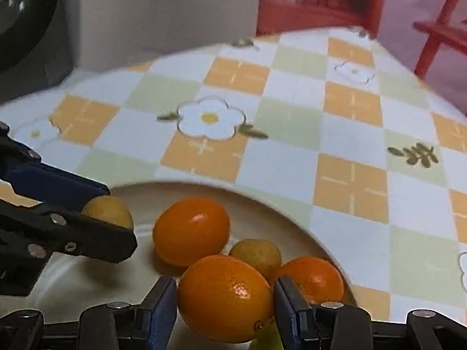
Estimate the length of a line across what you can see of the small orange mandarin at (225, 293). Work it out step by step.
Physical span: about 3.0 cm
Endpoints: (225, 256), (225, 342)
Apparent span = 342 - 256 = 86 px
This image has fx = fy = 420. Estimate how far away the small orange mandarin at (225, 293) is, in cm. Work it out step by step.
Distance from the camera = focal length * physical span / apparent span = 420 * 3.0 / 86 = 14.7 cm
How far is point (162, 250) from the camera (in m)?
0.22
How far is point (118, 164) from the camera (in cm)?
29.3
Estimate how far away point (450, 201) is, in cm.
29.3
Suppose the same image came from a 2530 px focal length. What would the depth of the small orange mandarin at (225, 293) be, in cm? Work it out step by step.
Distance from the camera = focal length * physical span / apparent span = 2530 * 3.0 / 86 = 88.3 cm
